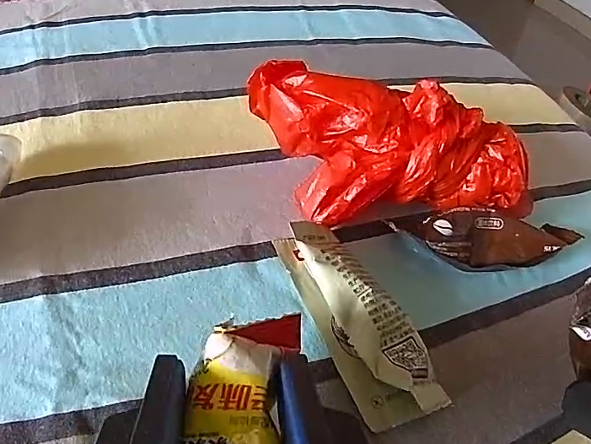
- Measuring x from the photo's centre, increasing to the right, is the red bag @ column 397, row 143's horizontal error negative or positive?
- positive
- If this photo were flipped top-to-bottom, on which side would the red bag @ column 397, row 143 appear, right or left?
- right
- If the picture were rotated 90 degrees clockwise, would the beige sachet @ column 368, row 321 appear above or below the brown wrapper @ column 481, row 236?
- above
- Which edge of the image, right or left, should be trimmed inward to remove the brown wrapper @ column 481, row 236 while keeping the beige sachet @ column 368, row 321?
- right
